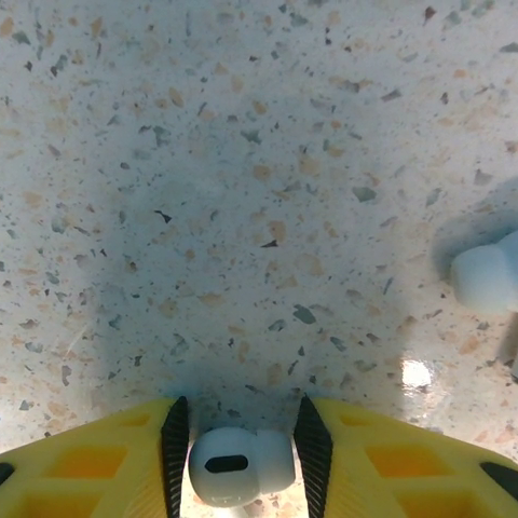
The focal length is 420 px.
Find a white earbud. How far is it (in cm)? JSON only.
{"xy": [237, 464], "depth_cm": 8.5}
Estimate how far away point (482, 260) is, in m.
0.074
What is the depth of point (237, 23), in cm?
7.4
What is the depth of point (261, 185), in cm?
8.0
